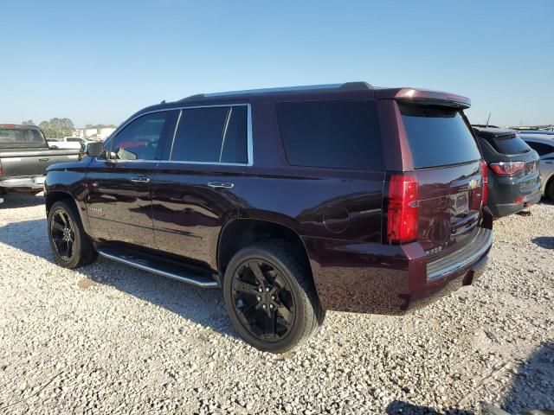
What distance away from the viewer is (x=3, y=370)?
2.91 m

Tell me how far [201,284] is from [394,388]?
1.69 metres

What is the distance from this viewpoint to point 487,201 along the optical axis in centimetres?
596

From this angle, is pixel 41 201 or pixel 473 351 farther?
pixel 41 201

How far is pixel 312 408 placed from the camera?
8.20 feet

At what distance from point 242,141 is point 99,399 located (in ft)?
6.73

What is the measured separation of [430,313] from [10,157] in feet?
28.4

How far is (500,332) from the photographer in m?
3.35

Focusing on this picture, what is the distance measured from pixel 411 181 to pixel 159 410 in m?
2.06

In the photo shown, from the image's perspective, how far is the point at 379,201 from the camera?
8.14 ft

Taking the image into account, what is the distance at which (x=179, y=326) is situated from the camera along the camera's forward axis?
11.6 feet

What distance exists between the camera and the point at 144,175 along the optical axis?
3.94m

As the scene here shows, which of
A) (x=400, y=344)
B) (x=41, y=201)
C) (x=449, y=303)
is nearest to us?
(x=400, y=344)

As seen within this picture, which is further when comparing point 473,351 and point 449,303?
point 449,303

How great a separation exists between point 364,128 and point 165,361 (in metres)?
2.18

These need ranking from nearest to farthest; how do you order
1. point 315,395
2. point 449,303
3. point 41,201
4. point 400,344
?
1. point 315,395
2. point 400,344
3. point 449,303
4. point 41,201

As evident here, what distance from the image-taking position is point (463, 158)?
3131mm

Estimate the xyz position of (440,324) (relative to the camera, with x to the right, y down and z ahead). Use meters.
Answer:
(1.39, 1.00, 3.50)

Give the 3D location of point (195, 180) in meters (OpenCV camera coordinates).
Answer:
(-0.69, -0.23, 3.46)

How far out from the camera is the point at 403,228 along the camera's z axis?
2.47 m

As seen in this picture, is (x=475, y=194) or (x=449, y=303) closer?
(x=475, y=194)

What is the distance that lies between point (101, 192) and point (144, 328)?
5.56 ft

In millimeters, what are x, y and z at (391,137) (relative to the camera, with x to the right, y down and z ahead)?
(708, -430, 2529)
